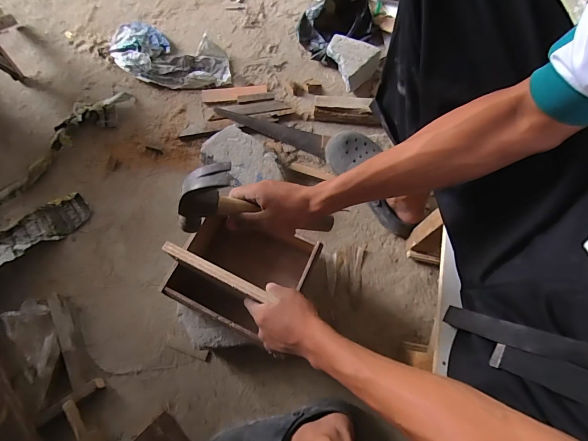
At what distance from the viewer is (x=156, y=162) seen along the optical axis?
827 millimetres

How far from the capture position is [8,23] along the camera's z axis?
3.133ft

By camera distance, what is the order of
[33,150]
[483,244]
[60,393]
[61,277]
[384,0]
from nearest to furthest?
[483,244] → [60,393] → [61,277] → [33,150] → [384,0]

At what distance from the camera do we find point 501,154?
0.344 m

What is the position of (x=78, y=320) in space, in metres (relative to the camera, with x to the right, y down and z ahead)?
(-0.460, 0.213, 0.693)

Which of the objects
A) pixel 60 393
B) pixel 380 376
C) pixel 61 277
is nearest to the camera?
pixel 380 376

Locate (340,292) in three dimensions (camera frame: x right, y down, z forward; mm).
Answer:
(103, 160, 720)

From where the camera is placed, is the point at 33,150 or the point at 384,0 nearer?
the point at 33,150

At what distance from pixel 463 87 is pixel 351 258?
42.4 centimetres

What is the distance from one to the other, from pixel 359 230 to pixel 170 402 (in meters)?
0.526

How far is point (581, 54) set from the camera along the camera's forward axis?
0.816ft

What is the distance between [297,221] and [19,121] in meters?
0.908

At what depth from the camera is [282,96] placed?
877 mm

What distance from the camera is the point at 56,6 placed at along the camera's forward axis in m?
0.980

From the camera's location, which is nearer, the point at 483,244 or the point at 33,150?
the point at 483,244

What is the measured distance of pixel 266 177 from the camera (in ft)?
2.354

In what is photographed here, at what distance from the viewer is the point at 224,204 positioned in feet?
1.384

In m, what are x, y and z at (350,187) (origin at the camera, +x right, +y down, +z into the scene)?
(0.069, -0.040, 0.394)

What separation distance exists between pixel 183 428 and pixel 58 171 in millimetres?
674

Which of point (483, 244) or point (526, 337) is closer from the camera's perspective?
point (526, 337)

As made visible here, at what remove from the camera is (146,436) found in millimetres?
595

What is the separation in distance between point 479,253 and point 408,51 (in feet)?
0.952

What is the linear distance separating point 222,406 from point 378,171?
1.797 ft
